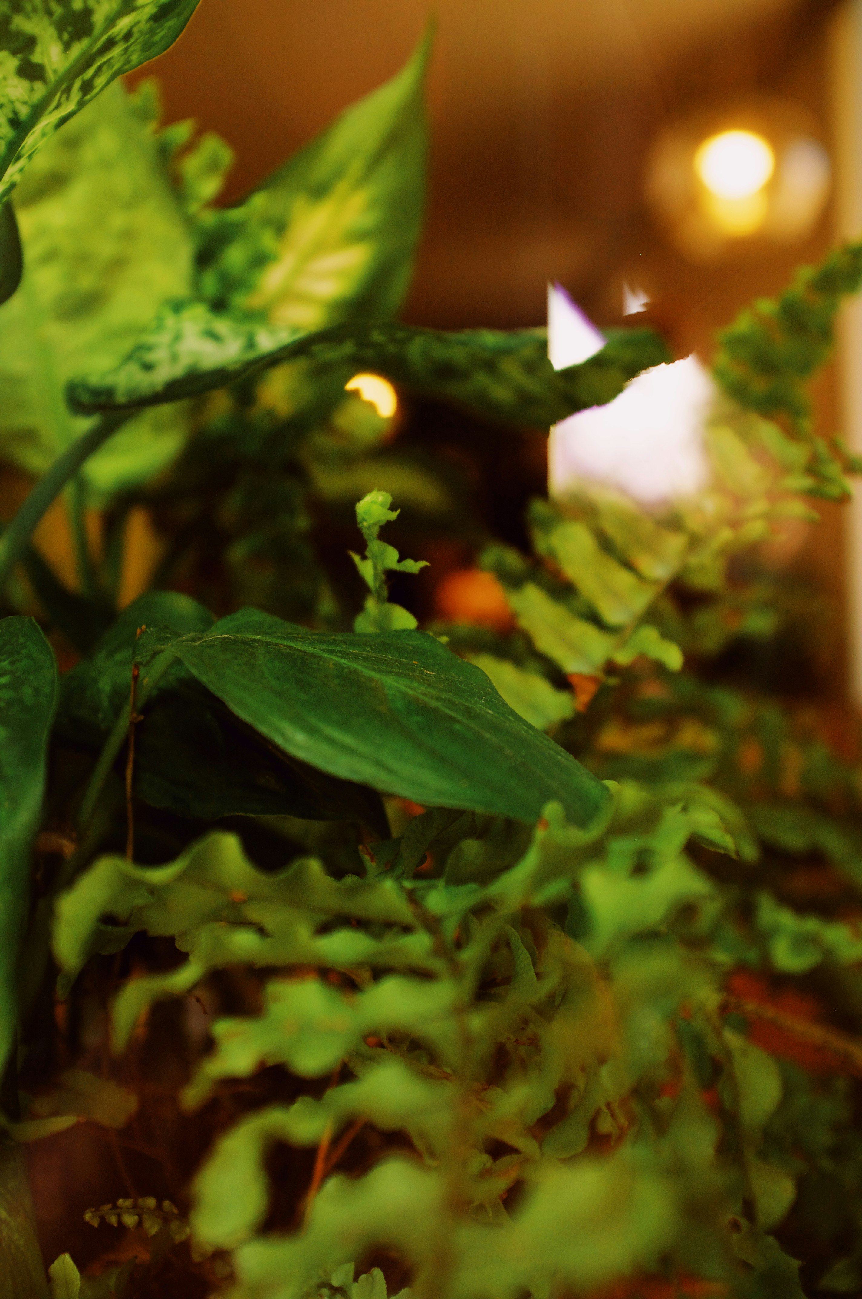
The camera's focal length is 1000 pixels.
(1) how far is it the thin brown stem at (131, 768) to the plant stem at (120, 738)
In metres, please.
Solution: 0.010 m
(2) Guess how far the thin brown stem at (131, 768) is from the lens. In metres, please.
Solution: 0.304 m
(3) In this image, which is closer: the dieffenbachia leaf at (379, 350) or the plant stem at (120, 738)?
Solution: the plant stem
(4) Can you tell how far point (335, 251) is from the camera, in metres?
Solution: 0.519 m
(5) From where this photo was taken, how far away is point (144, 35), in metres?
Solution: 0.311 m
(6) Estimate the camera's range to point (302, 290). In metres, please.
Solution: 0.519 m
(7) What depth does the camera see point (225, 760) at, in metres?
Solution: 0.315 m
